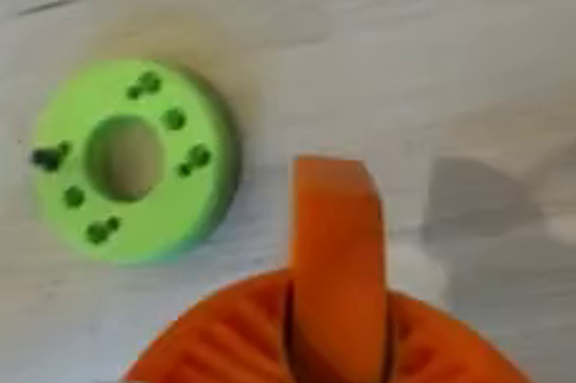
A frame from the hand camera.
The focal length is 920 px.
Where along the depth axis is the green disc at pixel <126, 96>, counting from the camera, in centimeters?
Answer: approximately 38.9 centimeters
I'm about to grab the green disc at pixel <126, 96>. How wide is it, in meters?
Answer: approximately 0.087 meters
